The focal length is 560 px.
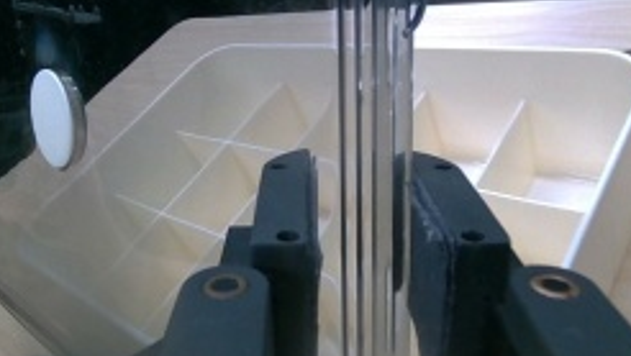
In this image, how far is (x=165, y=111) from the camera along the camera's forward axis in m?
0.183

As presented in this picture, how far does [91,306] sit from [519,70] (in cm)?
22.3

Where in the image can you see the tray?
[611,152]

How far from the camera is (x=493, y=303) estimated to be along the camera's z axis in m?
0.077

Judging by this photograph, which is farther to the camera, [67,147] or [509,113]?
[509,113]

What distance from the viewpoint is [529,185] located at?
0.293 meters

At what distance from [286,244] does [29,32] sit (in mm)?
206

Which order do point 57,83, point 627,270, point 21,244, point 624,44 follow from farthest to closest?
point 624,44
point 21,244
point 627,270
point 57,83

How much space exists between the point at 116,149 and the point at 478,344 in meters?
0.161

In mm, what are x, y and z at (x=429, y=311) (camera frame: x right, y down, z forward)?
(17, 19, 82)

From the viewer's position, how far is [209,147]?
0.171 meters

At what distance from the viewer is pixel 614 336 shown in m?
0.062

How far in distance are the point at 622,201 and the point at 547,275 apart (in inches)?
6.76

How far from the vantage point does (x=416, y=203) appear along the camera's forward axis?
0.089 metres

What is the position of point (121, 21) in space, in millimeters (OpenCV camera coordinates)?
(-66, -54, 188)

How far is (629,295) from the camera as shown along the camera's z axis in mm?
237

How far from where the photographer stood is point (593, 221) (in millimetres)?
188

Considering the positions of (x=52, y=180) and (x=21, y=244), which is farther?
(x=21, y=244)
